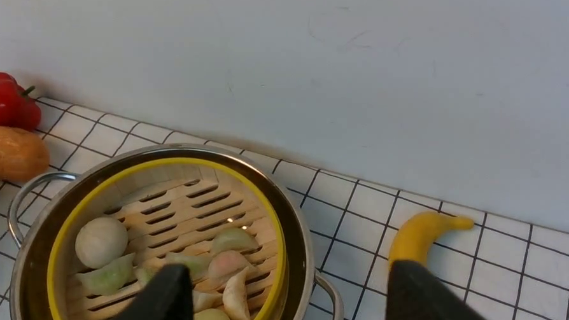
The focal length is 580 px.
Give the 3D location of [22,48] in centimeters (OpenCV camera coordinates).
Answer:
(-32.0, -13.7, 69.9)

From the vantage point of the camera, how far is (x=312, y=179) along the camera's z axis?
0.679m

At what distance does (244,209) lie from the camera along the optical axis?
0.558 metres

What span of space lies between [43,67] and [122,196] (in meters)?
0.240

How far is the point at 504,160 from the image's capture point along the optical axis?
0.583 metres

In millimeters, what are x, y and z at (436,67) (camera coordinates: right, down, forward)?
(136, -83, 521)

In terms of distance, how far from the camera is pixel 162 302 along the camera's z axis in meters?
0.097

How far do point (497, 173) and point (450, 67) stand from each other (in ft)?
0.481

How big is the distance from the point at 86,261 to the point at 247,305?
0.511 feet

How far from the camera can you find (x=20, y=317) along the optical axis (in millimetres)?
497

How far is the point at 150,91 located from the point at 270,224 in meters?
0.249

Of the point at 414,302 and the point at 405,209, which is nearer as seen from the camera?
the point at 414,302

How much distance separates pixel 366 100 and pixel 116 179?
264 mm

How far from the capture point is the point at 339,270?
23.93 inches

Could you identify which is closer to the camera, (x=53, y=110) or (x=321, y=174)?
(x=321, y=174)

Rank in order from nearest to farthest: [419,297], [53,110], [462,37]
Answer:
[419,297] < [462,37] < [53,110]

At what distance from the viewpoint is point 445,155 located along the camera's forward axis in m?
0.606

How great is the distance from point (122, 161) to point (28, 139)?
0.444 feet

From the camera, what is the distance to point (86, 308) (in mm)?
508

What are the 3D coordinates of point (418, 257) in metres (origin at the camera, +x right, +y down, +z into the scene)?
(0.133, 0.097, 0.579)

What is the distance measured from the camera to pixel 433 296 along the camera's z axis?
0.325 ft

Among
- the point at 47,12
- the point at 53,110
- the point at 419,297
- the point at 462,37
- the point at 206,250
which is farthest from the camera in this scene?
the point at 53,110

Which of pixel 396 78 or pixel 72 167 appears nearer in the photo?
pixel 396 78
